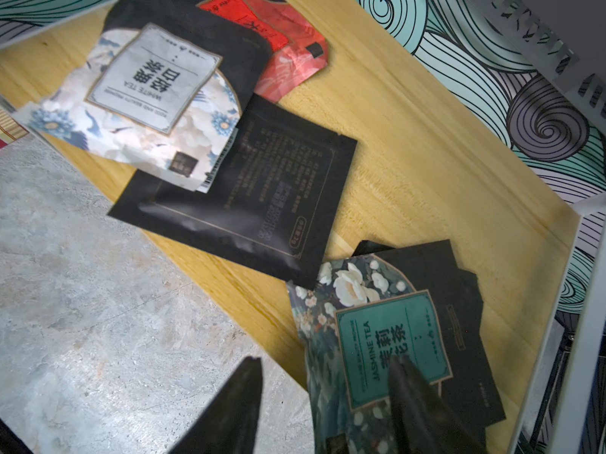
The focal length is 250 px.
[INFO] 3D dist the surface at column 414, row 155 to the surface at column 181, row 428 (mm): 441
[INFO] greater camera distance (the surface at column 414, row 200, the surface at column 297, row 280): surface at column 414, row 200
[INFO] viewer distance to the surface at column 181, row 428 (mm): 370
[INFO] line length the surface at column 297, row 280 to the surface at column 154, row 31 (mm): 134
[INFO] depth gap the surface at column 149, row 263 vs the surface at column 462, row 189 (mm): 265
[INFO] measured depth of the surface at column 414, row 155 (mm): 147
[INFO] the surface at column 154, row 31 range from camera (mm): 130
